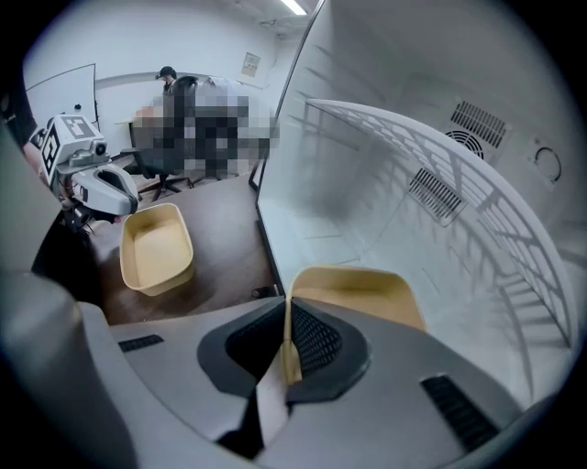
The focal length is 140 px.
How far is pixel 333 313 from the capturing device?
8.1 centimetres

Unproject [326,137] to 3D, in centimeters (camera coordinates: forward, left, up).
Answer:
(22.9, -6.8, 17.3)

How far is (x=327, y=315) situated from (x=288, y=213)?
0.240 metres

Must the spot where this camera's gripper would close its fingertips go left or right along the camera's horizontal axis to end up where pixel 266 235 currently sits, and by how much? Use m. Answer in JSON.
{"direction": "left", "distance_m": 0.038}

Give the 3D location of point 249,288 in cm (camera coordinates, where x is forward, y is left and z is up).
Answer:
(22.1, 7.1, -9.9)

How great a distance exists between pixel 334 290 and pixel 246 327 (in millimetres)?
111

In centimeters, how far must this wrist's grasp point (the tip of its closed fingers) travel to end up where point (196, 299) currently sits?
16.5

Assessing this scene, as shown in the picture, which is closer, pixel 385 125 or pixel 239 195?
pixel 385 125

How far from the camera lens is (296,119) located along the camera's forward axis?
0.631 feet

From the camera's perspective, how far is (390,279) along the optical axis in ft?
0.477

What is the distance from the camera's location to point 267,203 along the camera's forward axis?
0.299m

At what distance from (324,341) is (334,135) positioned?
29.9cm

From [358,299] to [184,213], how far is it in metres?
0.374

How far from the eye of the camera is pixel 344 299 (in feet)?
0.469

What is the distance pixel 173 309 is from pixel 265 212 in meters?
0.237

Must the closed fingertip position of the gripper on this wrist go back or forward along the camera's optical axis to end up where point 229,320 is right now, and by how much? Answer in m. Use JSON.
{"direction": "back", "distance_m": 0.038}

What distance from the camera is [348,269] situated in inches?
5.47

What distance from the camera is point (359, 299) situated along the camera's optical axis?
0.474 feet

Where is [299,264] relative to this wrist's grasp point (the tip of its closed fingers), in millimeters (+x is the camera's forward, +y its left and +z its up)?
(112, -21, -2)

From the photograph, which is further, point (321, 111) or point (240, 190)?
point (240, 190)

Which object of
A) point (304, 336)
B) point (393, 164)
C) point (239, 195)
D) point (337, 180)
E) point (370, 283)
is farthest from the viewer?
point (239, 195)

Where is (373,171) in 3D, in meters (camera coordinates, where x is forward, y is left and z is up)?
(0.259, -0.177, 0.125)

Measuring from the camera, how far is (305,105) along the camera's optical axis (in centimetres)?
17.7

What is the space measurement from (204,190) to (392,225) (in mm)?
475

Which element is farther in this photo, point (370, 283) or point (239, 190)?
point (239, 190)

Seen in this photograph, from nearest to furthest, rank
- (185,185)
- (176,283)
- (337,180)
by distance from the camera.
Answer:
(176,283)
(337,180)
(185,185)

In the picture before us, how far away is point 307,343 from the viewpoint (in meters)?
0.079
